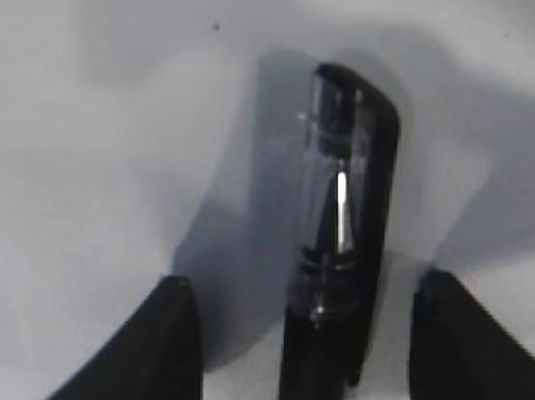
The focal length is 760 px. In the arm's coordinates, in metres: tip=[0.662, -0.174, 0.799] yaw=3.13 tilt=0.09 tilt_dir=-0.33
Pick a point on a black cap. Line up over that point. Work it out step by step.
Black cap: at (337, 214)
Going straight down, the gripper lands at: (301, 297)
Error right in the image ≈ 0.006 m
Error up in the image ≈ 0.018 m
Image right, in the arm's axes = (cos(yaw), sin(yaw)) = (cos(3.13), sin(3.13)) = (-1.000, 0.012)
Image up, in the arm's axes = (-sin(yaw), cos(yaw)) = (-0.012, -1.000)
Move = error right × image right + error up × image up = 0.006 × (-1.000, 0.012) + 0.018 × (-0.012, -1.000) = (-0.006, -0.018) m
New position = tip + move = (0.662, -0.174) + (-0.006, -0.018) = (0.656, -0.192) m
Distance to move = √((-0.006)² + (-0.018)²) = 0.019 m
Already lined up (within 0.02 m)? 0.019 < 0.02, so yes
